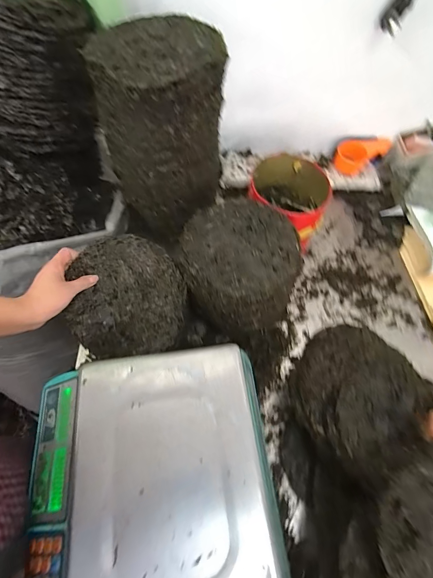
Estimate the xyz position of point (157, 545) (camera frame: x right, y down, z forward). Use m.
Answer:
(-0.067, 0.290, 0.362)

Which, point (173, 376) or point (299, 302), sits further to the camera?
point (299, 302)

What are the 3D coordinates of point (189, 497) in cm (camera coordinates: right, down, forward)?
(-3.3, 25.2, 38.7)

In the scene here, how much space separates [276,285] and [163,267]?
0.655 feet

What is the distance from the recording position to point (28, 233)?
1.962 ft

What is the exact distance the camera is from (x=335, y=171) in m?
0.87

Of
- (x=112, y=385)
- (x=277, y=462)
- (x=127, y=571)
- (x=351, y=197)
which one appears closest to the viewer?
(x=127, y=571)

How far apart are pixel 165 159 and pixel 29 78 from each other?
0.29 meters

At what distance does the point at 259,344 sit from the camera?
646 mm

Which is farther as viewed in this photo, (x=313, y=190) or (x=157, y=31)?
(x=313, y=190)

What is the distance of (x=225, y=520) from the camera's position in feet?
1.23

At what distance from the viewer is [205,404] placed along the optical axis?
0.44m

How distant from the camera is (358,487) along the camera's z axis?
1.513ft

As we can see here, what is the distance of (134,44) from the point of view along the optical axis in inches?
19.11

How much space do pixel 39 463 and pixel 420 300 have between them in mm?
802

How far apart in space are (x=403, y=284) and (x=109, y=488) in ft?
2.36

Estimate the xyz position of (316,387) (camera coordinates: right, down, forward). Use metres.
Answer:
(0.165, 0.162, 0.527)

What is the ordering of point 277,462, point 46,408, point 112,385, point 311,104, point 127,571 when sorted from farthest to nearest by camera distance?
point 311,104 > point 277,462 > point 46,408 > point 112,385 > point 127,571

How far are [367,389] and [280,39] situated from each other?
2.366ft

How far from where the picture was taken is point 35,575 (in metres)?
0.39

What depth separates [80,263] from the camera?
0.50m

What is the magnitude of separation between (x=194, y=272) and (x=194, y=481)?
29.1 cm

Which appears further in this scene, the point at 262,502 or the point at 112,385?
the point at 112,385
